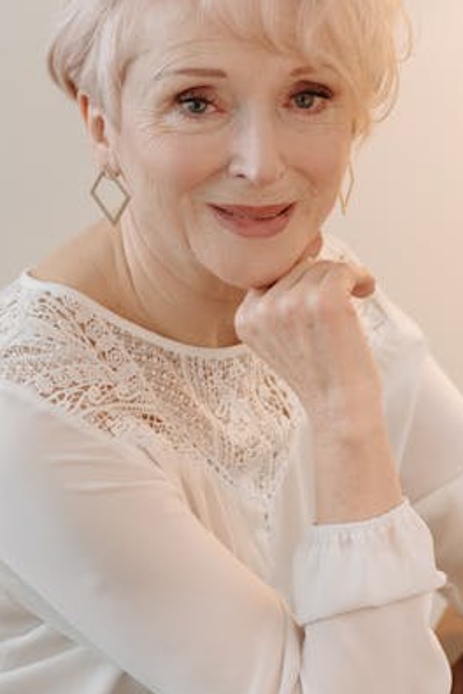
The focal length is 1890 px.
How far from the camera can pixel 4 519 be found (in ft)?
4.39

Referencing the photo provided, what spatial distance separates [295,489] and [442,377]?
188mm

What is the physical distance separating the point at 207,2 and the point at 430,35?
1.34 metres

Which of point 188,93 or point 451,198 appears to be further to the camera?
point 451,198

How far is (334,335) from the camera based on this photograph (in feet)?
4.55

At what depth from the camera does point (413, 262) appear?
8.99ft

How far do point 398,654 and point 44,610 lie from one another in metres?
0.27

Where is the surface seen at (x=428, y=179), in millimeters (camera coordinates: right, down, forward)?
(282, -239, 2715)

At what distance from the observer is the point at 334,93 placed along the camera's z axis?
1445 mm

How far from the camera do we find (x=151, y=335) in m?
1.49

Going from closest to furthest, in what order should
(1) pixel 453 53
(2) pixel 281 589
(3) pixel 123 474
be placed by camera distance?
(3) pixel 123 474 → (2) pixel 281 589 → (1) pixel 453 53

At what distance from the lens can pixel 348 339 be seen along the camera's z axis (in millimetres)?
1388

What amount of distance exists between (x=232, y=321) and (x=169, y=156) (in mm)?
202

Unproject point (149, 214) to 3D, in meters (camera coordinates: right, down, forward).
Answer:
(-0.06, -0.10, 1.46)

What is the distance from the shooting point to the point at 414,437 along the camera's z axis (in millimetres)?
1642

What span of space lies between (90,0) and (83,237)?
0.21m

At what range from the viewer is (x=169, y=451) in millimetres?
1423

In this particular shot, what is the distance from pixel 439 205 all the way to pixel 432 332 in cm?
18

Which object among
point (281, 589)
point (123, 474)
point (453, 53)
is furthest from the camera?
point (453, 53)

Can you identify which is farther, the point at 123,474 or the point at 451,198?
the point at 451,198

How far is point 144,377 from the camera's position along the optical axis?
146 centimetres

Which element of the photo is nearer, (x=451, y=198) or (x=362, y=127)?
(x=362, y=127)

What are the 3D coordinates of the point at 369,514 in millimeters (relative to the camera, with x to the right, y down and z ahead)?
(95, 116, 1309)
